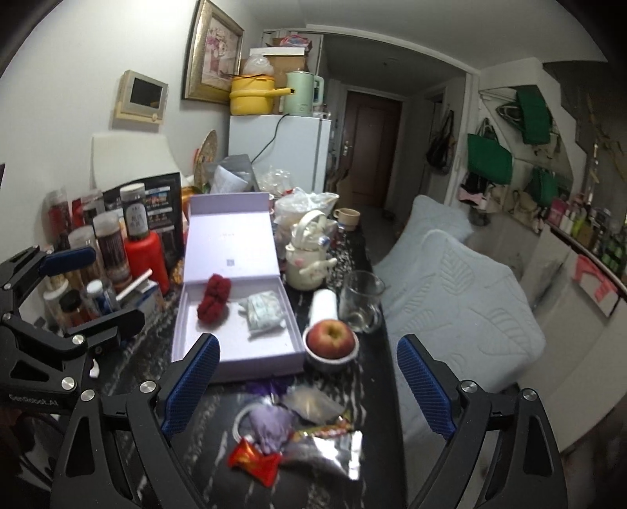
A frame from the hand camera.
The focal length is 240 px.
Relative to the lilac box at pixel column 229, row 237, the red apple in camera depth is closer.
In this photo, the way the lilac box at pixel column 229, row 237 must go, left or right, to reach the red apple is right.
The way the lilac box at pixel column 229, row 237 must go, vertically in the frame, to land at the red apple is down.
